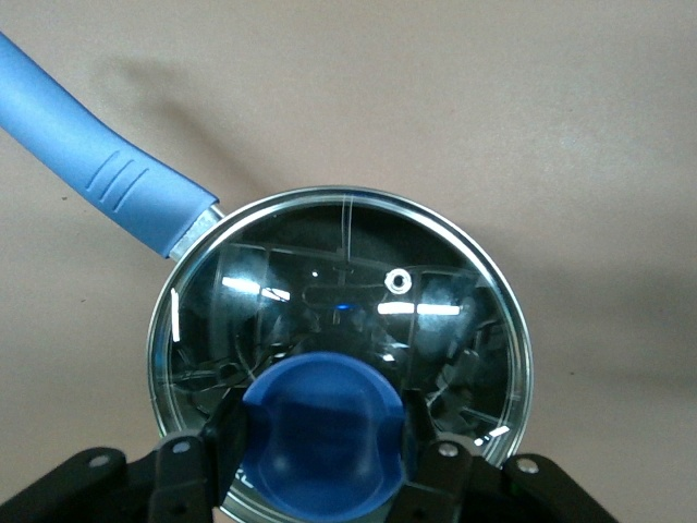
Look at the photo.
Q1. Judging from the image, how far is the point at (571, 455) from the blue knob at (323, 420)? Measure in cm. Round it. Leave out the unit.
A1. 22

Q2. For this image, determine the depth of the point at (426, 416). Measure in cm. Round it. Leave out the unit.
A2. 14

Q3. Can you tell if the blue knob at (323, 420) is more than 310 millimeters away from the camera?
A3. No.

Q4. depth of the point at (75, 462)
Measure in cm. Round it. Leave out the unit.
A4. 10

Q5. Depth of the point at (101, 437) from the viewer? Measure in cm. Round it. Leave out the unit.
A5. 29

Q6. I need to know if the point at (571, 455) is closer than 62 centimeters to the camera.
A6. Yes.

